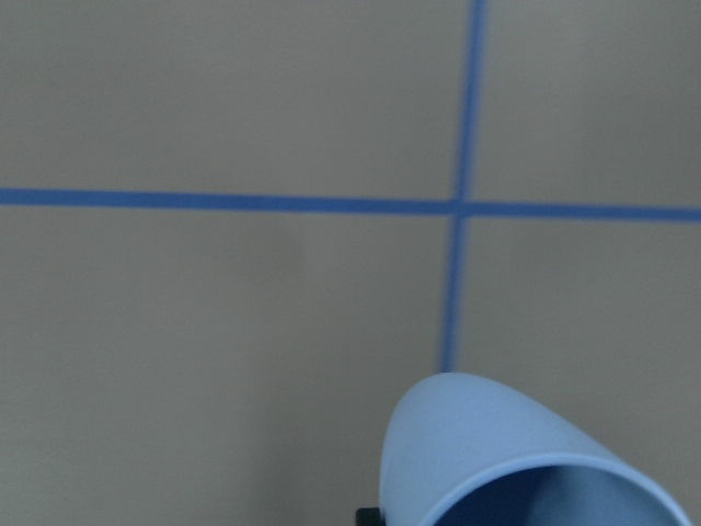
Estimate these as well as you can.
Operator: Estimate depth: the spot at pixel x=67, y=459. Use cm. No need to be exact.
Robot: 34
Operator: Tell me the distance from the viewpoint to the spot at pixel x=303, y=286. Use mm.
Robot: 343
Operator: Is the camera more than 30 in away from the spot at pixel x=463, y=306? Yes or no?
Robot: No
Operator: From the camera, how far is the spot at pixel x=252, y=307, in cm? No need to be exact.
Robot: 34
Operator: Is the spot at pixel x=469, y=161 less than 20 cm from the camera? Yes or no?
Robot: No
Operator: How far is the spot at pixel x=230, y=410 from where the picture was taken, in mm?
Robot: 347
